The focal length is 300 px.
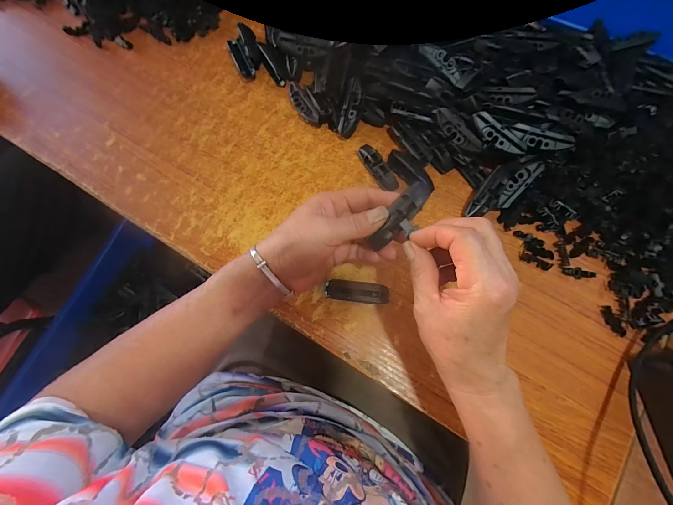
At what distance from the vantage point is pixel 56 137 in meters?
0.418

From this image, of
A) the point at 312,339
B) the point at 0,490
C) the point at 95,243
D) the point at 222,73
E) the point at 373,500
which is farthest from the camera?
the point at 95,243

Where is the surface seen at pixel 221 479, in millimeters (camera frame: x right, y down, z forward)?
(-73, 144, 192)

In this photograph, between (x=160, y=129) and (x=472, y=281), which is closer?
(x=472, y=281)

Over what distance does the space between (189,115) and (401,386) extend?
448 millimetres

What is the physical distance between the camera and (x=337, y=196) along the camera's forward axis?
11.07 inches

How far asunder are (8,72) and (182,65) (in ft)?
0.870

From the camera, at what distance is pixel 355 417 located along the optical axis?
1.279 ft

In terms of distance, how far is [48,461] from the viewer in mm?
188

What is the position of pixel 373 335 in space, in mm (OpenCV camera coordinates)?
(42, 94, 344)

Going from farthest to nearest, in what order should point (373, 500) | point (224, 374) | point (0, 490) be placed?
point (224, 374) → point (373, 500) → point (0, 490)

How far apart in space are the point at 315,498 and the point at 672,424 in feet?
1.138

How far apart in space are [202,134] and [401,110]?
0.270 m

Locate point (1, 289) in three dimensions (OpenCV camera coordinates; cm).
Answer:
(-58.3, 6.4, 52.7)

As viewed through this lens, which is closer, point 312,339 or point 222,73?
point 312,339

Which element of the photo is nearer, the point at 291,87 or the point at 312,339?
the point at 312,339

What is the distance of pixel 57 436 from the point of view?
0.682 ft

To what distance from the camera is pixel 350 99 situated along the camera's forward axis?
0.387 meters

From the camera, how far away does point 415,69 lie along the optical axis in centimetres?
37.4

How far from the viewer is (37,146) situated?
41.4 centimetres

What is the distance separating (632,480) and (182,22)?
2.614ft

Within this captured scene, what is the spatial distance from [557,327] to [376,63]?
387mm

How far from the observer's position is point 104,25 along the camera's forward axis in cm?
46.4
